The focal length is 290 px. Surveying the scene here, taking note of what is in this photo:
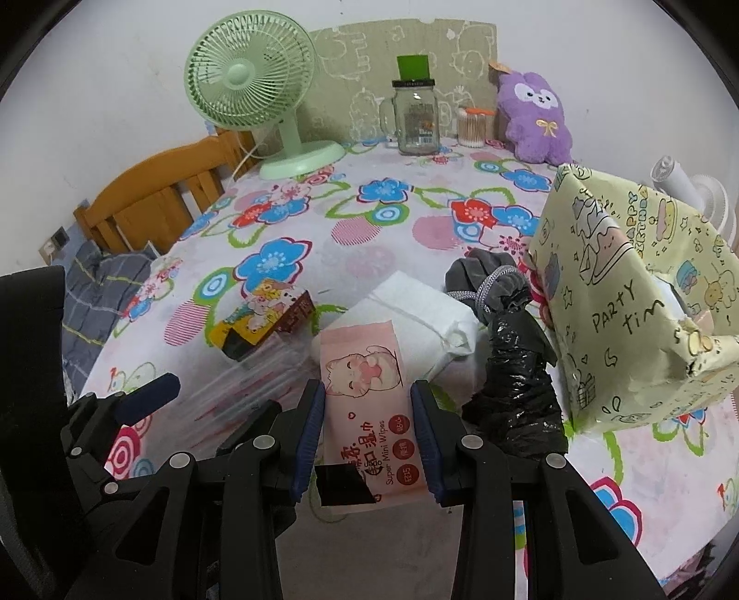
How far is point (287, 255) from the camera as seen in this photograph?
278mm

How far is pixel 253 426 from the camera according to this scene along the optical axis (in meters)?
0.122

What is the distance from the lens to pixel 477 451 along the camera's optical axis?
7.1 centimetres

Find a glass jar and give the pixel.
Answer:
(416,120)

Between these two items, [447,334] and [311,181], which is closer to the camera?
[447,334]

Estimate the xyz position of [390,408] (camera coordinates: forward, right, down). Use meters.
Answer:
(0.114, 0.010, 0.039)

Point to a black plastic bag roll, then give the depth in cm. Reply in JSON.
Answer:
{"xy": [517, 393], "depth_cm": 12.4}

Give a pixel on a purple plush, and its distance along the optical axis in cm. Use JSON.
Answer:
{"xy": [536, 116], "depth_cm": 33.7}

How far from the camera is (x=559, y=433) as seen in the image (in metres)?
0.105

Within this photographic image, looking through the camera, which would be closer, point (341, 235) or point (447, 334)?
point (447, 334)

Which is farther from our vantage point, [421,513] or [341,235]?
[341,235]

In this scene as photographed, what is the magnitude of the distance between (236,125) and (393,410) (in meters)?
0.474

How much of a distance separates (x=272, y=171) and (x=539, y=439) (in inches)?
21.13

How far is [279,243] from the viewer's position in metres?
0.299

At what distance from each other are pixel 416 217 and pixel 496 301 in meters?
0.163

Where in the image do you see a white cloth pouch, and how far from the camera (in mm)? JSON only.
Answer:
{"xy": [416, 305], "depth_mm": 171}

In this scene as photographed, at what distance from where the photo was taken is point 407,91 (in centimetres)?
34.7

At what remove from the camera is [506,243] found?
24.3 cm

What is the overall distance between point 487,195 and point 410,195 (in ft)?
0.321

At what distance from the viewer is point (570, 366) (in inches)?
5.42

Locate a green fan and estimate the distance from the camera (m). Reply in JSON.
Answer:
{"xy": [250, 88], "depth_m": 0.286}

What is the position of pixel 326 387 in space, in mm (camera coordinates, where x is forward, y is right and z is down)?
(124, -18, 32)
